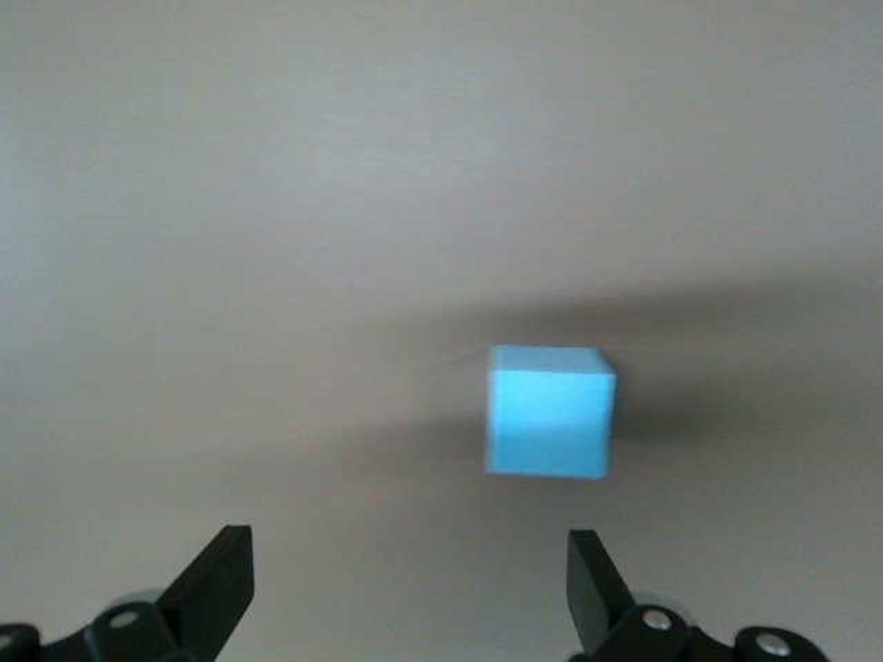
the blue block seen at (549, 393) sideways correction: 6.2 cm right.
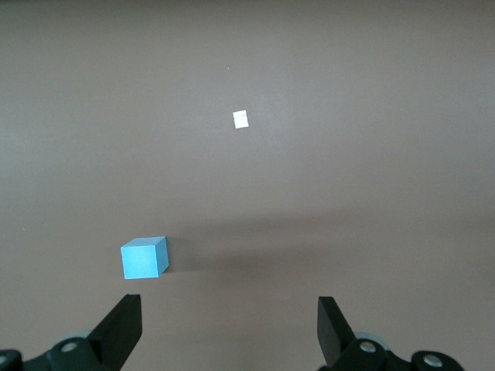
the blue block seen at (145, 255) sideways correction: 17.3 cm left.
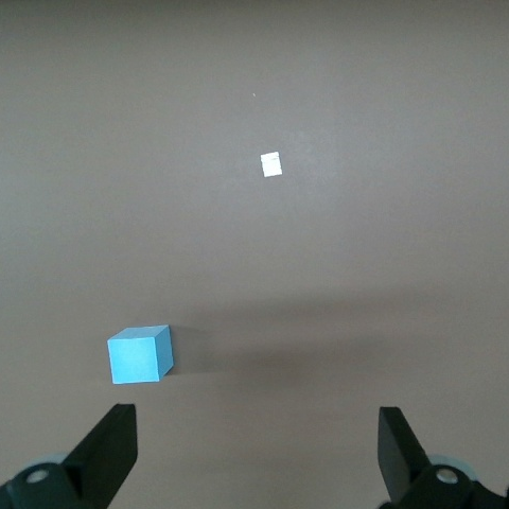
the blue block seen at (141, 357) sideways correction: 17.3 cm left.
